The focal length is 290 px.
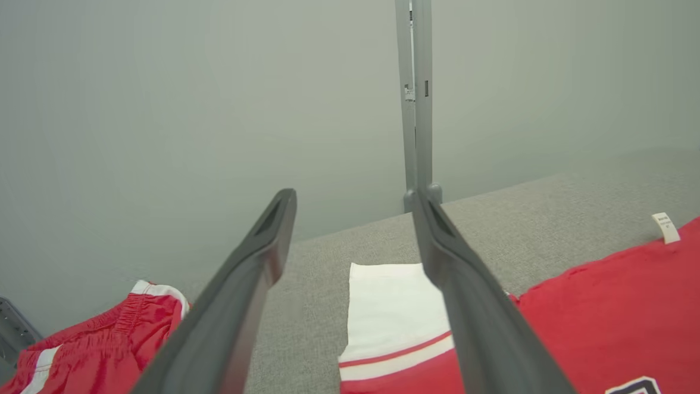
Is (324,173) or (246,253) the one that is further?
(324,173)

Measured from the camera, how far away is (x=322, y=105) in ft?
1.972

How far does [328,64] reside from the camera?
0.569m

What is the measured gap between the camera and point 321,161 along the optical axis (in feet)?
2.153

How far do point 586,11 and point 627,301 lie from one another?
73.6cm

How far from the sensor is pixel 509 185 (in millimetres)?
824

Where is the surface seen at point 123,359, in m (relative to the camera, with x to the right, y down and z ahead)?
(-0.180, 0.130, 0.224)

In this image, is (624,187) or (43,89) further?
(43,89)

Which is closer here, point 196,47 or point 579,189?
point 579,189

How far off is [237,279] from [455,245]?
58 millimetres

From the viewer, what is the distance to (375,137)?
2.180 feet

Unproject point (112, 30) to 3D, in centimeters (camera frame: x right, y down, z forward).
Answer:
(-40.5, -28.4, 45.3)

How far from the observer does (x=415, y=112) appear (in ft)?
2.192

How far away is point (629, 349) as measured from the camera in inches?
8.64

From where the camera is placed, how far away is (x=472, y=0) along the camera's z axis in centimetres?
58.6

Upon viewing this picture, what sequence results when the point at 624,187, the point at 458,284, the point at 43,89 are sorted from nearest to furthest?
the point at 458,284 < the point at 624,187 < the point at 43,89

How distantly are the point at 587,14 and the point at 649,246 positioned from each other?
25.51 inches

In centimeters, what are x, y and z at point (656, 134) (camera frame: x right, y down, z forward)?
(96.6, -19.6, 88.7)

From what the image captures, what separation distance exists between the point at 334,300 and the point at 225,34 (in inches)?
19.45

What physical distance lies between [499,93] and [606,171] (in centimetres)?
31.1

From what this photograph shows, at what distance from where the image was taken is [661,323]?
233mm

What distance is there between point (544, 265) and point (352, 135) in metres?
0.446

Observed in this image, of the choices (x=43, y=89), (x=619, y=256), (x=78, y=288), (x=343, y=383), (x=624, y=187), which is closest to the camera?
(x=343, y=383)
